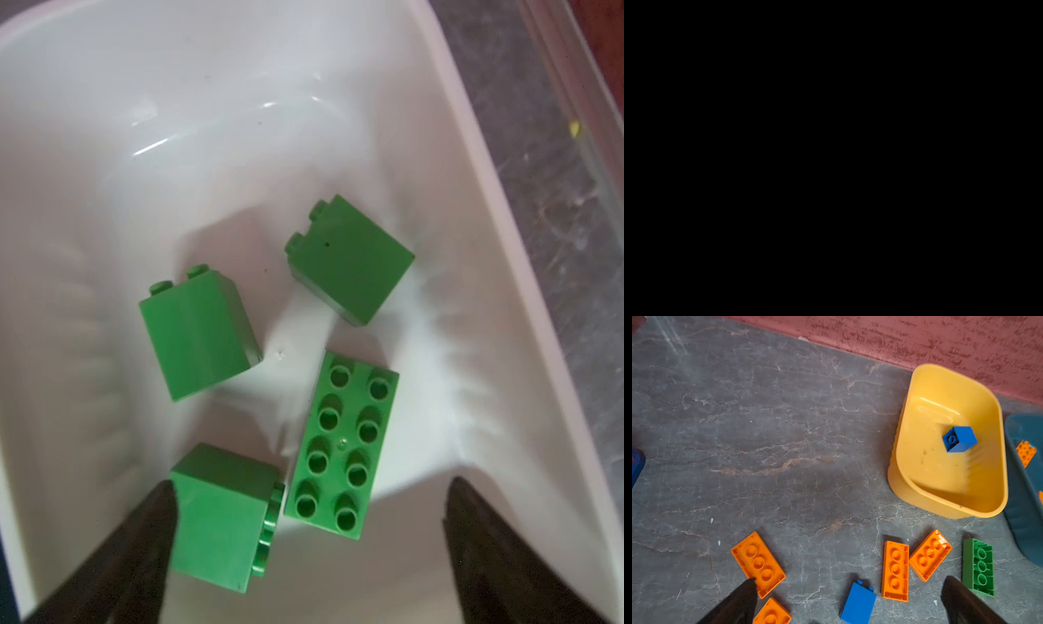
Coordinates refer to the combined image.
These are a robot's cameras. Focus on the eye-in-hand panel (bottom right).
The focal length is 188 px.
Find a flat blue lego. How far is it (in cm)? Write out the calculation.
Position in the image: (858, 605)
Edges: (846, 601), (872, 609)
Apparent size = sqrt((872 - 846)^2 + (609 - 601)^2) = 27 px
Physical size ≈ 3.3 cm
Depth = focal length * physical size / apparent size = 188 * 3.3 / 27 = 23.0 cm
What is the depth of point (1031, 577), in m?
0.287
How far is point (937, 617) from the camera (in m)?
0.244
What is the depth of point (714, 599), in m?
0.208
